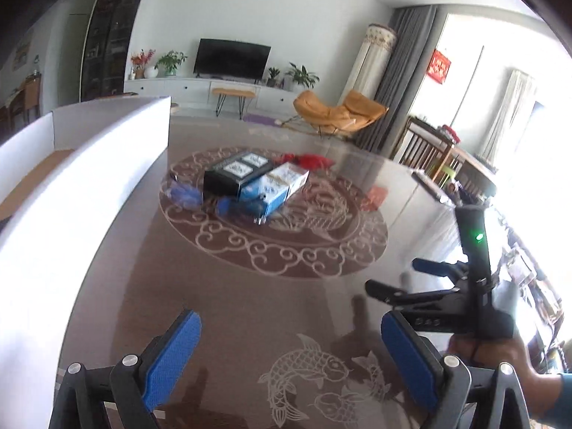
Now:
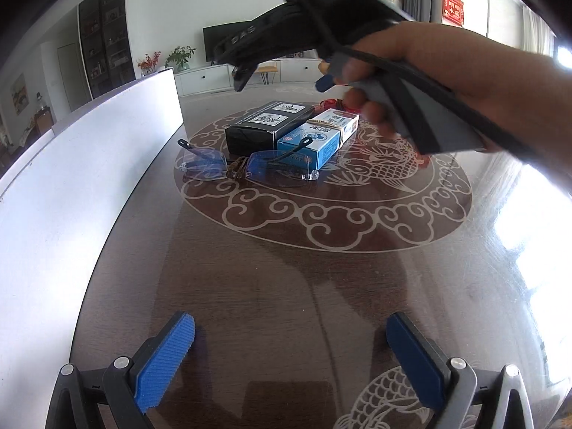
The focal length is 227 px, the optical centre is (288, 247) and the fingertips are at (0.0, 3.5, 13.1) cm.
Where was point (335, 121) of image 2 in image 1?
[288, 177]
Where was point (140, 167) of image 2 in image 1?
[133, 182]
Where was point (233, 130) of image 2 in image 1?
[210, 174]
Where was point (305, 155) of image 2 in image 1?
[258, 204]
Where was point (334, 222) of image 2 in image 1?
[270, 255]
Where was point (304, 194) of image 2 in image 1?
[253, 233]
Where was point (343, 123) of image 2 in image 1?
[293, 179]
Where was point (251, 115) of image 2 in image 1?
[225, 162]
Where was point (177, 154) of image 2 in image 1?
[163, 177]
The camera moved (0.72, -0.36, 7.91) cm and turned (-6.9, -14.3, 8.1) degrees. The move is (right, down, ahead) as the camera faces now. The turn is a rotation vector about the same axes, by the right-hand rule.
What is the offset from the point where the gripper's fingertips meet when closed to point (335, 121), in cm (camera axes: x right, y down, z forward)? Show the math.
Same point in image 1: (288, 177)
Lens distortion: too large to triangulate
Depth by eye ≈ 22.4 cm
Right of the camera ≈ 5.3 cm
Down from the camera ≈ -14.3 cm
From the fingertips = (right, down, depth) - fingertips = (5.3, -14.3, 22.4) - (0.0, 3.5, 13.1) = (5.3, -17.8, 9.3) cm
If I closed now, would that point be between the fingertips? no
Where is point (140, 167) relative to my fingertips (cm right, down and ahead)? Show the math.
Same point in image 1: (133, 182)
Lens distortion: too large to triangulate
Depth by eye ≈ 20.0 cm
Right of the camera ≈ -16.3 cm
Down from the camera ≈ -8.9 cm
From the fingertips = (right, down, depth) - fingertips = (-16.3, -8.9, 20.0) - (0.0, 3.5, 13.1) = (-16.3, -12.4, 6.9) cm
If I closed now, would that point be between the fingertips? no
